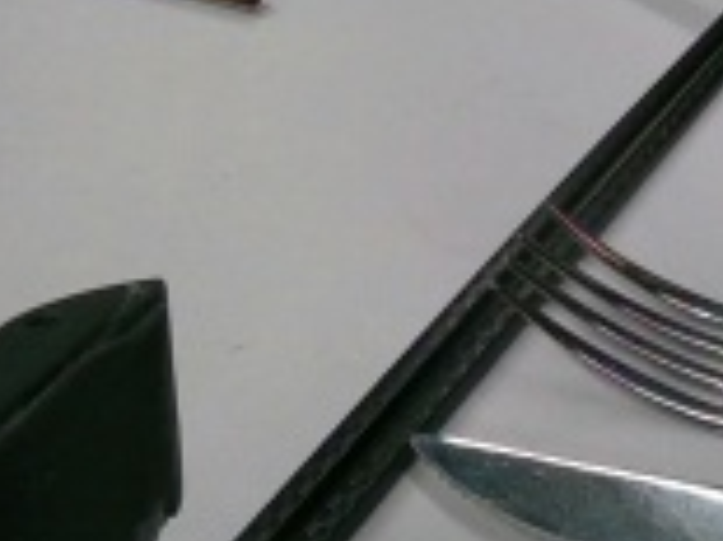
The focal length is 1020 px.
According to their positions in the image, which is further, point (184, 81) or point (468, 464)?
point (184, 81)

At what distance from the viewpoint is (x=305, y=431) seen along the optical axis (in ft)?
0.577

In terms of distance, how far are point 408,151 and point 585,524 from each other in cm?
9.5

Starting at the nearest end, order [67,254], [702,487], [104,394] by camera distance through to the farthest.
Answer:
1. [104,394]
2. [702,487]
3. [67,254]

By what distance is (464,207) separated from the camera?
0.201 m

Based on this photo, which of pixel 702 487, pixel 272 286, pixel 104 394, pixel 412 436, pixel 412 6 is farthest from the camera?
pixel 412 6

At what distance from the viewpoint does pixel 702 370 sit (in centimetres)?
16.1

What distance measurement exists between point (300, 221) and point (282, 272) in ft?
0.044

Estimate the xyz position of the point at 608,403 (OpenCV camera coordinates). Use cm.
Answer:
(4.1, 2.2, 16.3)

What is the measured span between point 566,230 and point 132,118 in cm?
11.1

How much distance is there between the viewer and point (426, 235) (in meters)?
0.199

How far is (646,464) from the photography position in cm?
15.5

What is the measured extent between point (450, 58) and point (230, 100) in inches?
2.02

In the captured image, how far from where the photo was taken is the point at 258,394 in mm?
184

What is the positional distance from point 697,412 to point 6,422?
0.115m

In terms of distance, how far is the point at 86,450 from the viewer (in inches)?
3.09

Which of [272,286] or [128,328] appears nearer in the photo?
[128,328]

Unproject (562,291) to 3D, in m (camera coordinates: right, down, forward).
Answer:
(0.036, 0.004, 0.178)

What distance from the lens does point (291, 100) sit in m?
0.237

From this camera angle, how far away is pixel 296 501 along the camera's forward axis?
6.54 inches

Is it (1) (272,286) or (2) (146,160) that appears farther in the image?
(2) (146,160)

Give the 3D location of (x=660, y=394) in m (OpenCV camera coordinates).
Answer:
(0.049, 0.020, 0.161)
